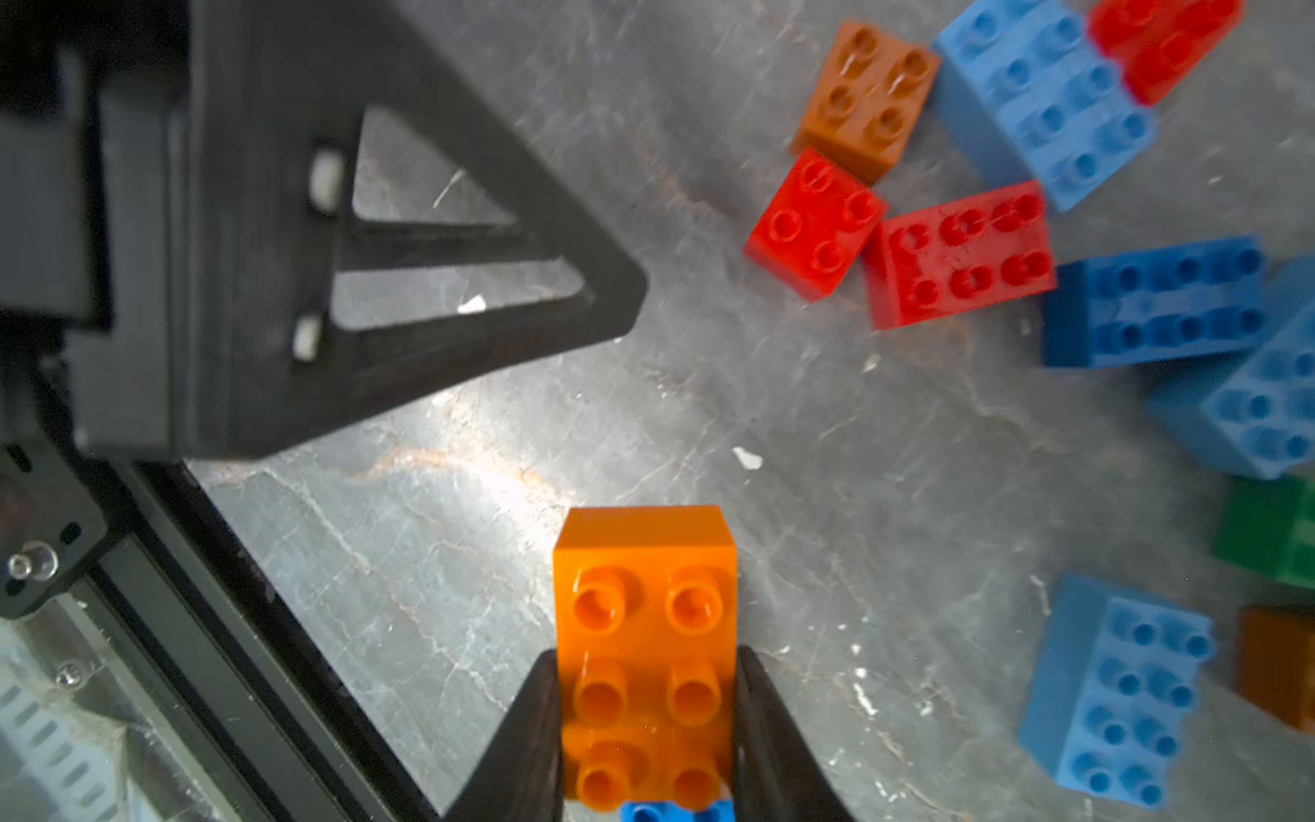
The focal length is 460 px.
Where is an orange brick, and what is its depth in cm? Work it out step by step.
Position in the image: (643, 568)
Edge pixels: (557, 659), (736, 658)
Apparent size = sqrt((736 - 557)^2 + (659 - 658)^2) = 179 px
True size: about 3.2 cm
Distance from the camera = focal length * true size / apparent size = 460 * 3.2 / 179 = 8.2 cm
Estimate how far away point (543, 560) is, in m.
0.181
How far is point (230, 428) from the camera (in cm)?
6.5
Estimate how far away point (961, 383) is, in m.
0.164
